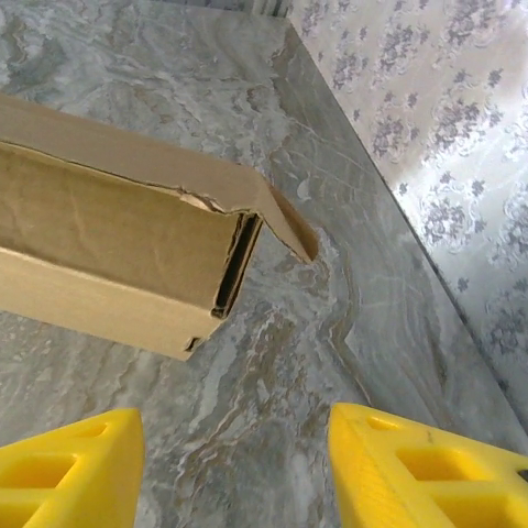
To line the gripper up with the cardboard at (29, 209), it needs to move 7.0 cm left.
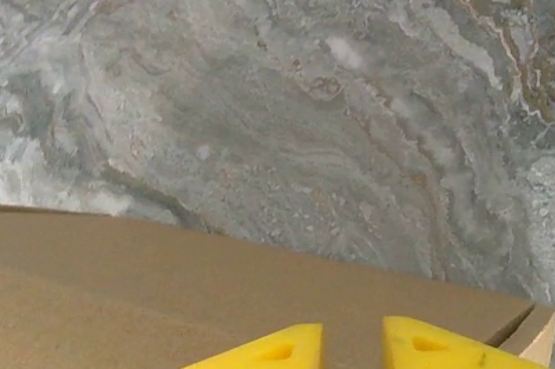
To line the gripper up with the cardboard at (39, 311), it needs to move 8.3 cm left.
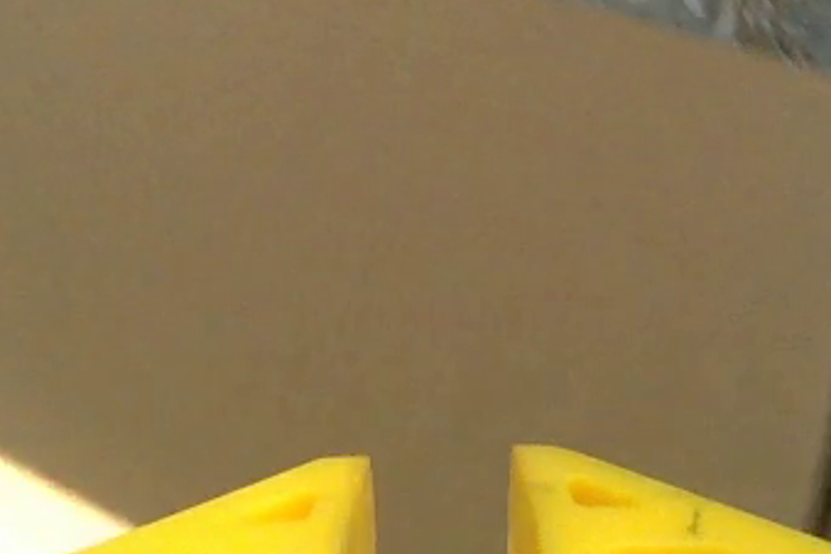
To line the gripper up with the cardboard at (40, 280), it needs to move 8.2 cm left.
